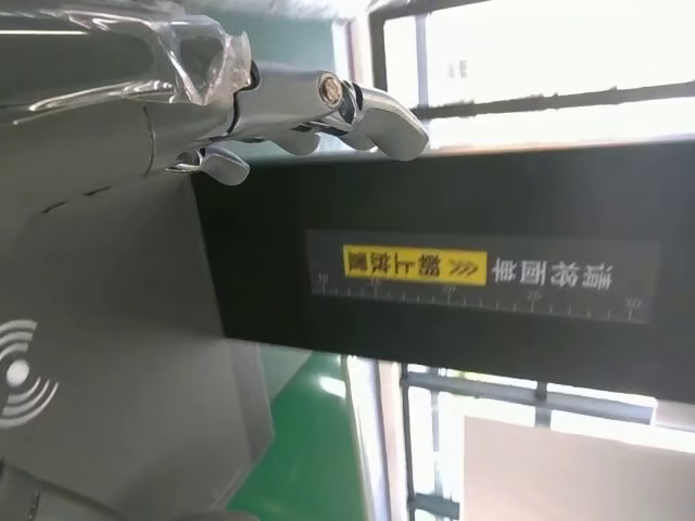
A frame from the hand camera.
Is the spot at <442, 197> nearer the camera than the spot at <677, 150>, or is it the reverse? the spot at <677, 150>
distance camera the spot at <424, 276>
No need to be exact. roughly 305 mm
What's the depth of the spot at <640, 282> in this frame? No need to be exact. roughly 262 mm
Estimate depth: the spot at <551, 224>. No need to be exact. roughly 268 mm
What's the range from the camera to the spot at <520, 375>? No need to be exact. roughly 302 mm
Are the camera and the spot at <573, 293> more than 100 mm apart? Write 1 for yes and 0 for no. 1
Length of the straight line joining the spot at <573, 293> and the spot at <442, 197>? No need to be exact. roughly 91 mm
